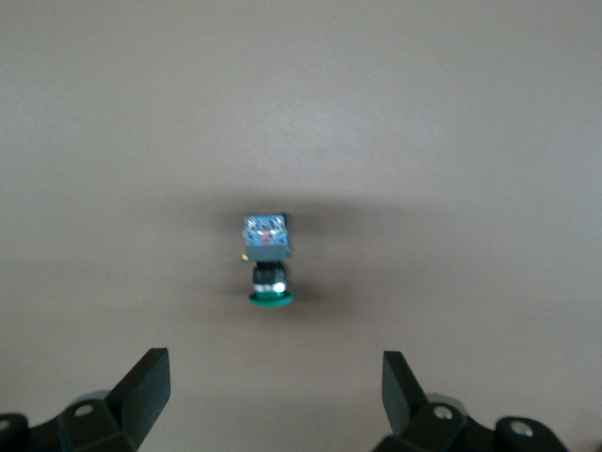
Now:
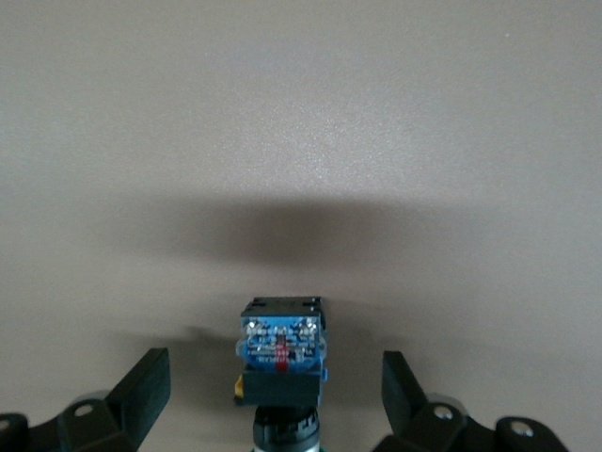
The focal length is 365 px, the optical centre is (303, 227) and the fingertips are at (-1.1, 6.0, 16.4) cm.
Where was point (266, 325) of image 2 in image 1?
[257, 221]
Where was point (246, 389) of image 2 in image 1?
[249, 251]
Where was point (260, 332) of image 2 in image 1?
[254, 225]
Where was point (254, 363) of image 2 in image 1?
[252, 240]
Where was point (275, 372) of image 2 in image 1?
[262, 244]
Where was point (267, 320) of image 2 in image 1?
[258, 219]
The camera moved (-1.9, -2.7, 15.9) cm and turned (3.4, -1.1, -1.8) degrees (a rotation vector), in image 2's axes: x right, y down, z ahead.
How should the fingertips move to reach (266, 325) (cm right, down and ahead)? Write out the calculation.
Match in image 1: (257, 221)
Lens distortion: small
Without the rotation = (257, 221) rotated by (-3.4, 1.1, 1.8) degrees = (264, 241)
Disparity in y = 241 − 325 = -84 px
Pixels from centre = 241 − 227 = 14 px
Depth = (focal length × move down − pixels from centre × move ahead) / disparity = (365 × (-2.7) − 14 × 15.9) / (-84) = (-985.5 − 222.6) / (-84) = -1208.1 / (-84) = 14.4 cm
Right of the camera = (x − centre x) × depth / focal length = (266 − 303) × 14.4 / 365 = -1.5 cm
Down from the camera = (y − centre y) × depth / focal length = (325 − 227) × 14.4 / 365 = 3.9 cm
Offset = (right, down, depth) − fingertips = (-1.5, 3.9, 14.4) − (-1.1, 6.0, 16.4) = (-0.4, -2.1, -2.0) cm
Between the fingers? no
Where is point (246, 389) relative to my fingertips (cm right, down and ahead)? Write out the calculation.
Match in image 1: (249, 251)
Lens distortion: small
Without the rotation = (249, 251) rotated by (-3.4, 1.1, 1.8) degrees = (255, 271)
Disparity in y = 271 − 389 = -118 px
Pixels from centre = 271 − 227 = 44 px
Depth = (focal length × move down − pixels from centre × move ahead) / disparity = (365 × (-2.7) − 44 × 15.9) / (-118) = (-985.5 − 699.6) / (-118) = -1685.1 / (-118) = 14.3 cm
Right of the camera = (x − centre x) × depth / focal length = (246 − 303) × 14.3 / 365 = -2.2 cm
Down from the camera = (y − centre y) × depth / focal length = (389 − 227) × 14.3 / 365 = 6.3 cm
Offset = (right, down, depth) − fingertips = (-2.2, 6.3, 14.3) − (-1.1, 6.0, 16.4) = (-1.1, 0.3, -2.1) cm
Between the fingers? yes
